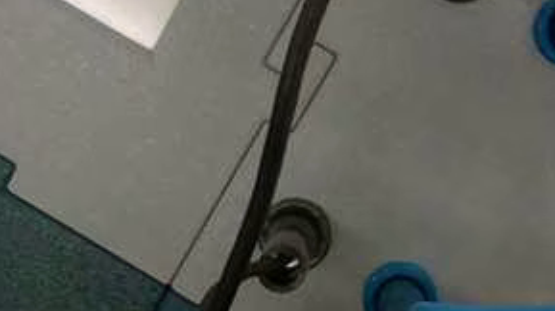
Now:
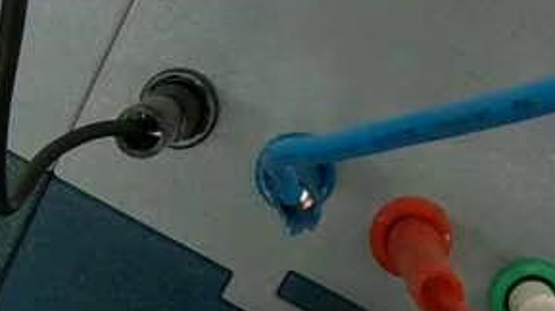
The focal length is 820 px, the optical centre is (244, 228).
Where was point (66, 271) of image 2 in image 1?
out of view
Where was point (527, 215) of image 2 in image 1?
out of view
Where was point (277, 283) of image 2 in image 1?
out of view
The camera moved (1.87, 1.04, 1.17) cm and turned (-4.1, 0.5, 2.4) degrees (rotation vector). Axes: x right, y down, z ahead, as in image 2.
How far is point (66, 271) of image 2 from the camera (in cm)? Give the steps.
In image 1: out of view, so can't triangulate
Depth by eye ~ 14.9 cm
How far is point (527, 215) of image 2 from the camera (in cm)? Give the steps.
In image 1: out of view, so can't triangulate
Depth by eye ~ 13.8 cm
